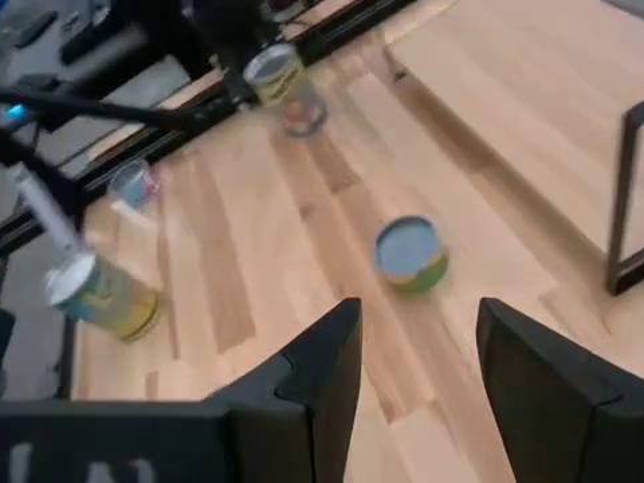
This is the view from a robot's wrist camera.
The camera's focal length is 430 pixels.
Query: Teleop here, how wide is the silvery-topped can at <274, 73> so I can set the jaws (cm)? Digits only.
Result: 6.4
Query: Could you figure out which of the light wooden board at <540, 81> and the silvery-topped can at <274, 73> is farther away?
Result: silvery-topped can
